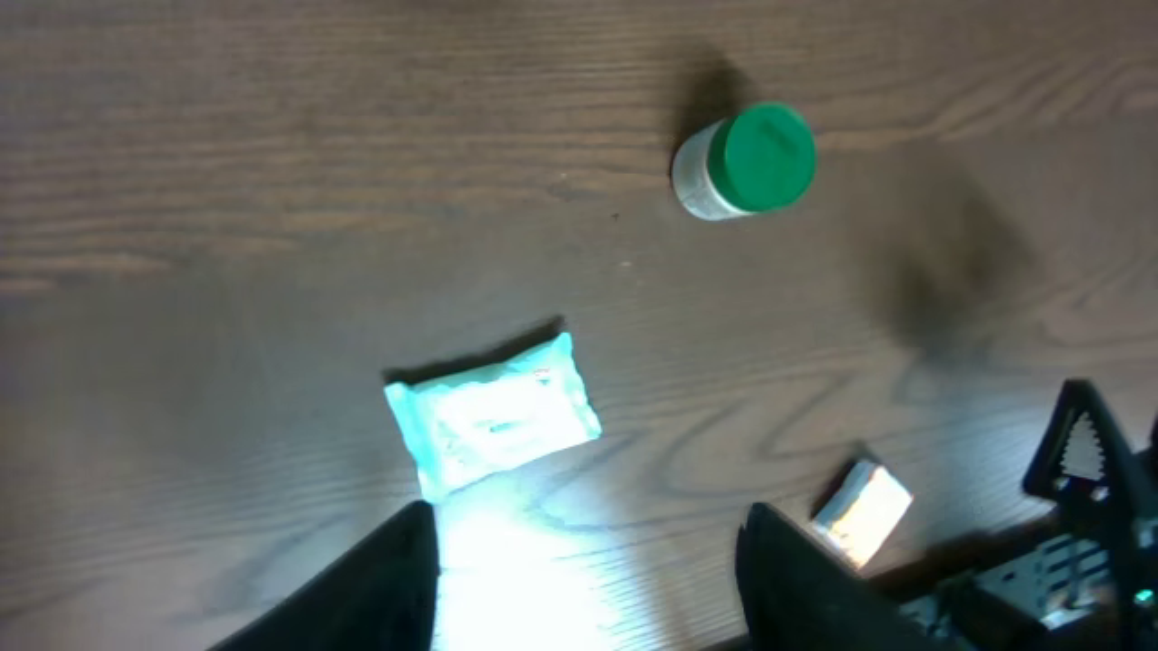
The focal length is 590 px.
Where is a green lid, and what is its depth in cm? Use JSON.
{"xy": [762, 154], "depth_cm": 36.7}
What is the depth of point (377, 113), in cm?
38.1
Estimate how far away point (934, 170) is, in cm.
49.9
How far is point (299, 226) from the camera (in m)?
0.38
